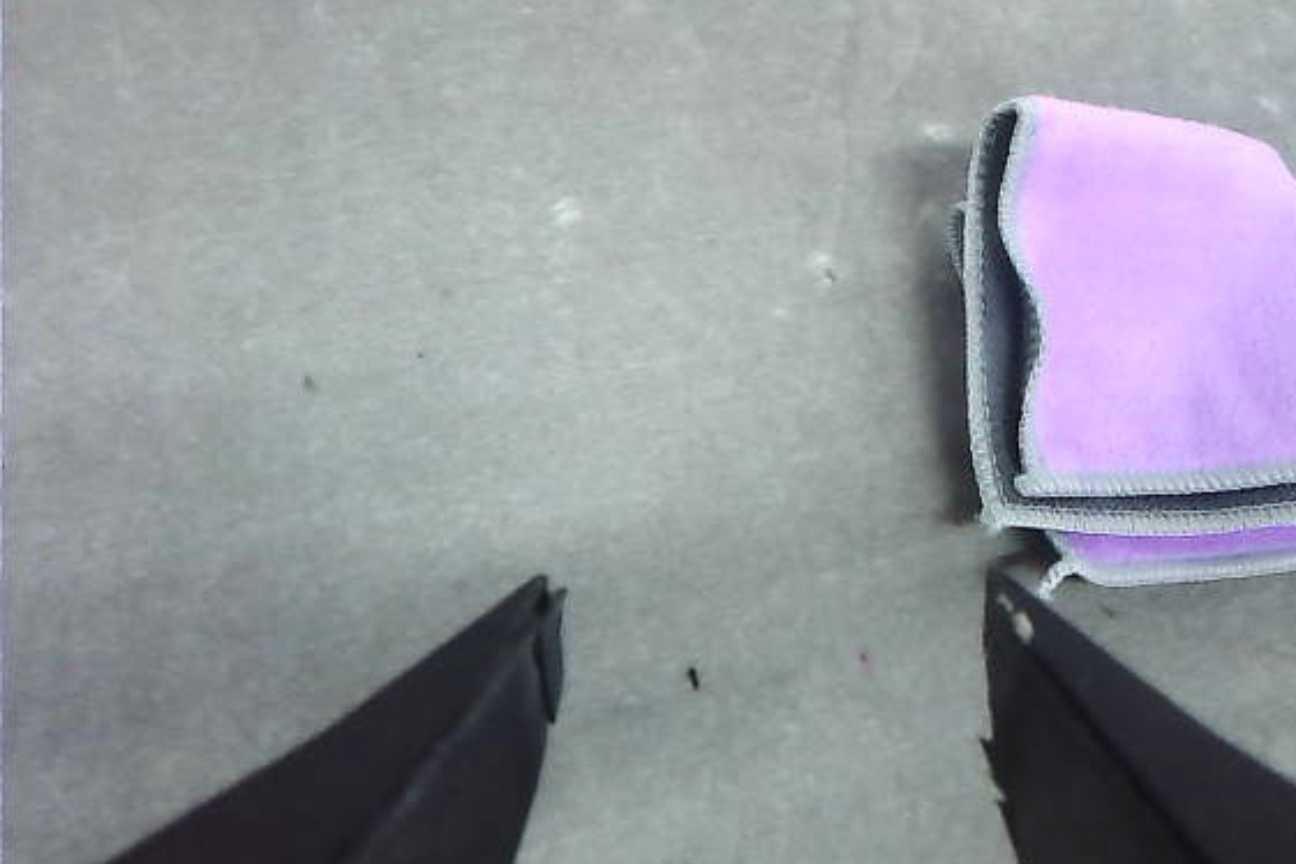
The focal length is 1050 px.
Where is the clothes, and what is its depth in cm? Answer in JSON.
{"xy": [1183, 336], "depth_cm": 30.7}
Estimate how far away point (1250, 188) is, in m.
0.310
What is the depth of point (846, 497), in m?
0.286
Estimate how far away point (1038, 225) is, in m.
0.302
